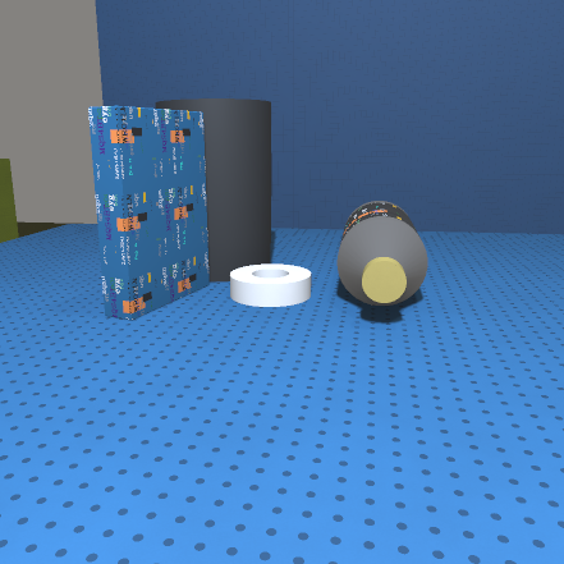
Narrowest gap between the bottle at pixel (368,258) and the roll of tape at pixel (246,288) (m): 0.025 m
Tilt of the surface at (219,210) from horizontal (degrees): 89 deg
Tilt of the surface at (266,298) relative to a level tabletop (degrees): 90 deg
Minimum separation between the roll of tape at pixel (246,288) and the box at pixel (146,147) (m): 0.030 m
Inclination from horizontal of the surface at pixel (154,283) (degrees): 90 deg
